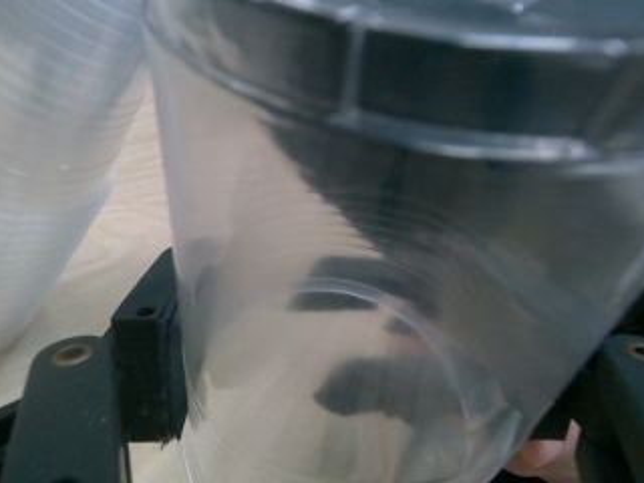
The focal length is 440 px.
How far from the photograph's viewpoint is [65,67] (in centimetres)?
10.9

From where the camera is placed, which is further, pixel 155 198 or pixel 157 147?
pixel 157 147

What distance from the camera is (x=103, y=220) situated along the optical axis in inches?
10.55

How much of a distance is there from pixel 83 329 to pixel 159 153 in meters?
0.183

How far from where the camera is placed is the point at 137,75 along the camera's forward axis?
12.7 cm

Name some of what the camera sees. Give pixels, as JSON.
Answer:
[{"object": "single clear plastic cup", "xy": [387, 262]}]

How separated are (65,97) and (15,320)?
11.0 cm

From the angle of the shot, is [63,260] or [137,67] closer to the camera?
[137,67]

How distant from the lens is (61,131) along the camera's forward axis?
0.393 ft

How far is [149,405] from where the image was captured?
0.236ft

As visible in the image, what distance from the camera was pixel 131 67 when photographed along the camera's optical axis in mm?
123

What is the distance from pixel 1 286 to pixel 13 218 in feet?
0.118

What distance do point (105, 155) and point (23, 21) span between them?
48 millimetres

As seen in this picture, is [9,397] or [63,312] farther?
[63,312]

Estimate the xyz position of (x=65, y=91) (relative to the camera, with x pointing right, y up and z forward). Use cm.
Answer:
(-7.0, 4.1, 11.3)

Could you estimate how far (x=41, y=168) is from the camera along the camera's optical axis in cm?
12.3

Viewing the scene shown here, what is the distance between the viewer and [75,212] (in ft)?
0.478

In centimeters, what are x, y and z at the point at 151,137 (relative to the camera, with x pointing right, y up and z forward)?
(-14.5, 8.8, 36.2)
